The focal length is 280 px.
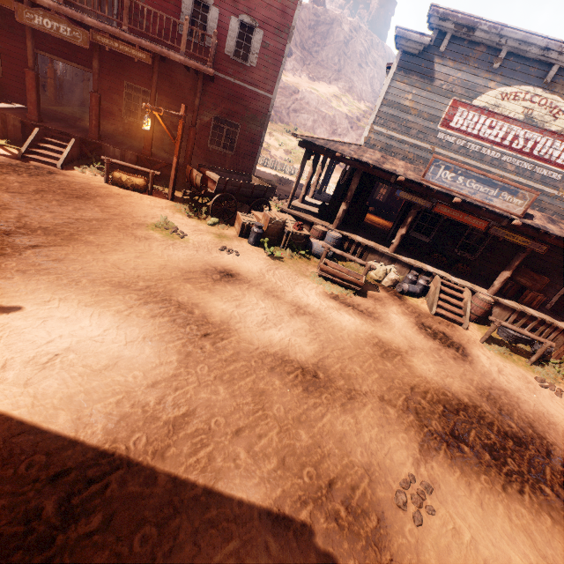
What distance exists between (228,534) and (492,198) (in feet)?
37.8

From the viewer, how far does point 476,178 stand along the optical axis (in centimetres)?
950

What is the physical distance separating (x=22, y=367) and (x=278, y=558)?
12.7ft

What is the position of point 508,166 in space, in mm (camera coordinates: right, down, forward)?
(8606, -4362, 10695)

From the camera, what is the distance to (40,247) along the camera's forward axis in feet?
19.6

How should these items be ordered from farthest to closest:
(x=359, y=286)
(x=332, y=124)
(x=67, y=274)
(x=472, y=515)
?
(x=332, y=124) > (x=359, y=286) > (x=67, y=274) > (x=472, y=515)

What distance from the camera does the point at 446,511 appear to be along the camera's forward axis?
390 cm

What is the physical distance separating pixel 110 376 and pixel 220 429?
173cm

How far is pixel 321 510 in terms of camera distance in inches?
134

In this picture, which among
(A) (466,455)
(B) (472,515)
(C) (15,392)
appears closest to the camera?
(C) (15,392)

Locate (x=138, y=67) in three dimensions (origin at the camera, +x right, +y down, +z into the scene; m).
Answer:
(-6.44, -9.65, 12.68)

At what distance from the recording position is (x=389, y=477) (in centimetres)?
409

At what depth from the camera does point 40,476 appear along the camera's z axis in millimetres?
2838

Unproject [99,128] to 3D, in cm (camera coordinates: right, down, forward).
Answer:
(-741, -623, 1143)

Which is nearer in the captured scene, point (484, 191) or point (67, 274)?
point (67, 274)

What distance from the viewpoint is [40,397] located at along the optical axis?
3.47 metres

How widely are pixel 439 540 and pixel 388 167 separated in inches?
397

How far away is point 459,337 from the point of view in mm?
9008

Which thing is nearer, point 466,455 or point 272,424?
point 272,424

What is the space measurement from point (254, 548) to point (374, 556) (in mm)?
1400

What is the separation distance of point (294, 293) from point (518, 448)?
5696mm

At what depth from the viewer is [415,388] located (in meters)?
6.05
